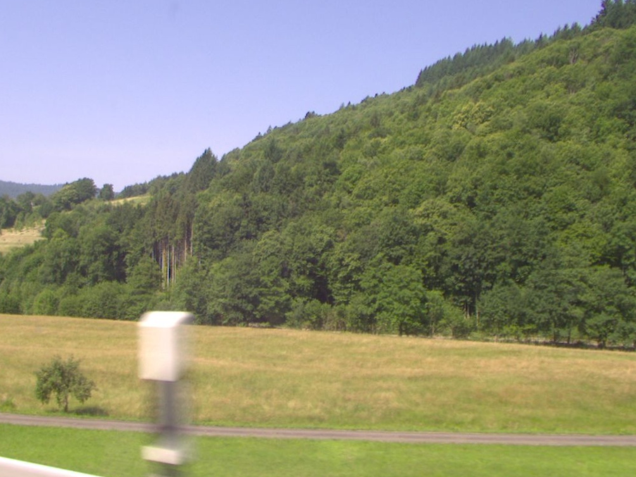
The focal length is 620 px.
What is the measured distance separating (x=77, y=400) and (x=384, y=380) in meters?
30.3

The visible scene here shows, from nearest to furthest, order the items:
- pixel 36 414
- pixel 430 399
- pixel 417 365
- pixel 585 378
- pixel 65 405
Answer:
pixel 36 414
pixel 65 405
pixel 430 399
pixel 585 378
pixel 417 365

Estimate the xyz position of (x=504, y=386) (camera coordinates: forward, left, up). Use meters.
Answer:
(61.23, -17.41, -13.62)

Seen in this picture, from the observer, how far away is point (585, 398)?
58481 millimetres

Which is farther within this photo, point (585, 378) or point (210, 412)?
point (585, 378)

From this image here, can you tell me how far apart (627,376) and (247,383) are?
4056 cm

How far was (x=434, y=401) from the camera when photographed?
2219 inches

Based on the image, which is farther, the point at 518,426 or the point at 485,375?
the point at 485,375

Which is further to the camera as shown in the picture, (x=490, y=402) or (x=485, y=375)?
(x=485, y=375)

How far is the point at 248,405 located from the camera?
5325 centimetres

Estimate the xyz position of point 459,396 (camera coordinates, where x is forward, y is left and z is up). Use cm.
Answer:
(5827, -1275, -1398)

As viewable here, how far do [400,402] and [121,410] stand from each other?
24.5m

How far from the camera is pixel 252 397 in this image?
55.7m

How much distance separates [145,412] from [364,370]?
27237mm

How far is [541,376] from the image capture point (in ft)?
222

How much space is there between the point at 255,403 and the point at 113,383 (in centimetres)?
1563

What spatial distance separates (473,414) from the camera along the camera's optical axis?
53.8 metres

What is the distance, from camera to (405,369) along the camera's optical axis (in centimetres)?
7115

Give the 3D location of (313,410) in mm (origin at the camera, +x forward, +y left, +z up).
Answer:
(52961, 462, -14198)

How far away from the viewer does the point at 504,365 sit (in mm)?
77790

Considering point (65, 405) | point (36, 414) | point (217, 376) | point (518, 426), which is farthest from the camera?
point (217, 376)

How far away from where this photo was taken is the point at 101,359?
68203 millimetres

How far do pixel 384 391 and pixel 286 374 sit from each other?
11438mm
